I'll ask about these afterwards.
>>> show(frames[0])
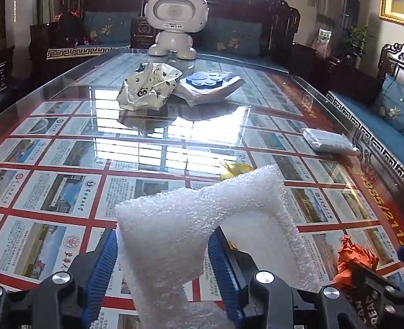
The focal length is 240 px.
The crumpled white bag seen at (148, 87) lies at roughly 42.6 cm from the camera.
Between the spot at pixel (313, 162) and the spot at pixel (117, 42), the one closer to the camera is the spot at pixel (313, 162).
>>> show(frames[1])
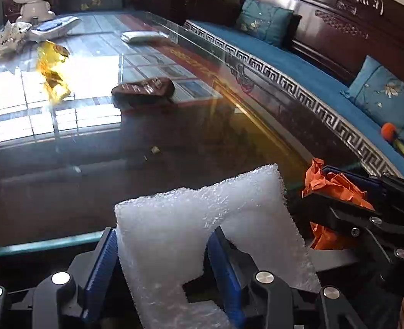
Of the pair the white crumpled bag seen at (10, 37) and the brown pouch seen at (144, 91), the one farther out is the white crumpled bag.
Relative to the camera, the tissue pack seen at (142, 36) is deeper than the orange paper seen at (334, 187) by 43.1 cm.
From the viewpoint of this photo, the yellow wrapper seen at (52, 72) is 31.5 cm away.
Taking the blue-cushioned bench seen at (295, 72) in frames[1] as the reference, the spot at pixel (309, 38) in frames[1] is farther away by 29.2 cm.
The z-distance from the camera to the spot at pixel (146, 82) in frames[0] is 43.2 cm.
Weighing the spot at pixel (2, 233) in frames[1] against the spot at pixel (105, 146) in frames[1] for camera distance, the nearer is the spot at pixel (2, 233) in frames[1].
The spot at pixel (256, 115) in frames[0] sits 51.3 cm from the camera.
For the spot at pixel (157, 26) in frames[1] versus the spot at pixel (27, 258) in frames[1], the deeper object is the spot at pixel (157, 26) in frames[1].
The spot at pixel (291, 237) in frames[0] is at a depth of 11.4 cm.
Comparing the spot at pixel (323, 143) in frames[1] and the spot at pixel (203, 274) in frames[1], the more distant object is the spot at pixel (323, 143) in frames[1].
